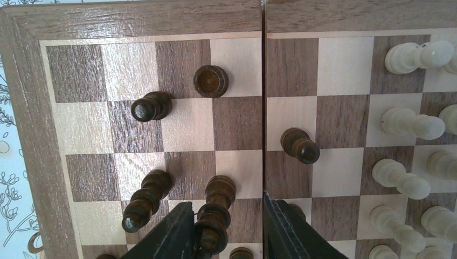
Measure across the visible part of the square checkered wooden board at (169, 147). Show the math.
Real size: about 11.9 cm
Edge pixels: (61, 149), (262, 146)
Apparent size = sqrt((262 - 61)^2 + (149 - 146)^2) = 201 px
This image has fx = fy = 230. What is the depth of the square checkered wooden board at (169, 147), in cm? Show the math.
Distance = focal length * real size / apparent size = 230 * 11.9 / 201 = 13.6 cm
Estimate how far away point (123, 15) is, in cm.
12.1
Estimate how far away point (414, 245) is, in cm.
11.8
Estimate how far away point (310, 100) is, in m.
0.13
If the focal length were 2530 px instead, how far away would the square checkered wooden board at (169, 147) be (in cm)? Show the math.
Distance = focal length * real size / apparent size = 2530 * 11.9 / 201 = 149.8 cm
